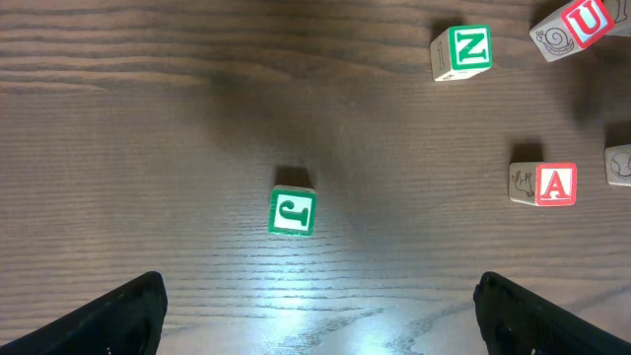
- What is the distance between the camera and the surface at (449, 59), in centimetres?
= 21.5
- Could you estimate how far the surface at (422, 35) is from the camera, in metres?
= 0.240
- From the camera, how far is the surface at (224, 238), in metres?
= 0.240
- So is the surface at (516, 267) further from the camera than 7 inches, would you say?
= yes
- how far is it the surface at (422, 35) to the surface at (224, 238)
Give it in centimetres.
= 21.3
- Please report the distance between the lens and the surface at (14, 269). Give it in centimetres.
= 23.0
